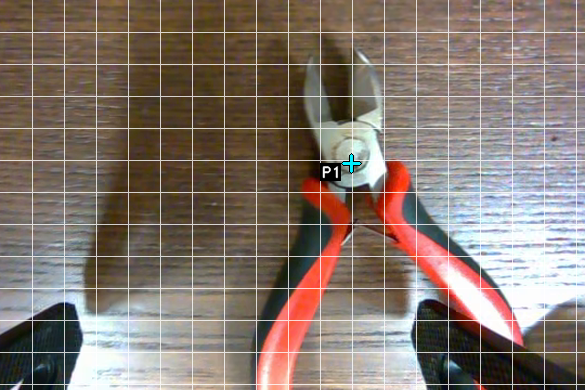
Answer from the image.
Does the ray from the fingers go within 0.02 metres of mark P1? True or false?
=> false
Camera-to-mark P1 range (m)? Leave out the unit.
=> 0.078
